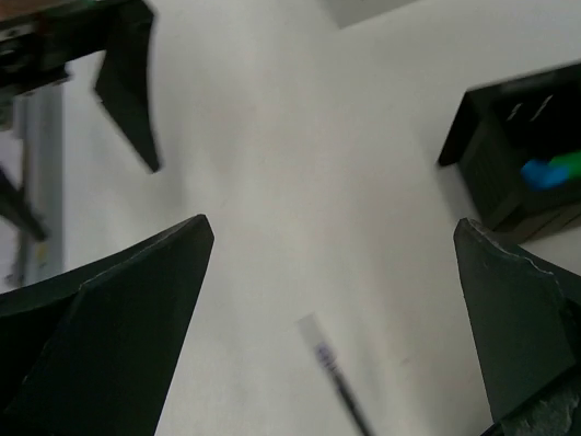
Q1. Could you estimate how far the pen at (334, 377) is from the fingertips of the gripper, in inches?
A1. 10

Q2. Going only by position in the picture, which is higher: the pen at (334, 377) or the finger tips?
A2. the finger tips

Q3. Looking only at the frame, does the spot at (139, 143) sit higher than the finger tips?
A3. yes

